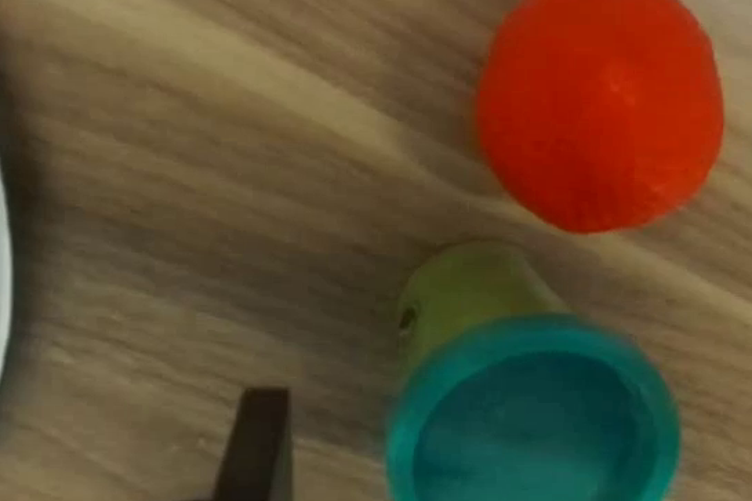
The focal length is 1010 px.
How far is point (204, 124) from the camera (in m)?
0.199
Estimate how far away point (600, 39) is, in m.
0.158
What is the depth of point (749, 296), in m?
0.226
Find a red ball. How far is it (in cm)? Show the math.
Location: (599, 108)
Opposite edges: (476, 104), (722, 104)
Span in the image = 722 - 476 = 246 px
Actual span ≈ 4.1 cm
Distance from the camera = focal length × actual span / span in the image = 1010 × 4.1 / 246 = 16.8 cm
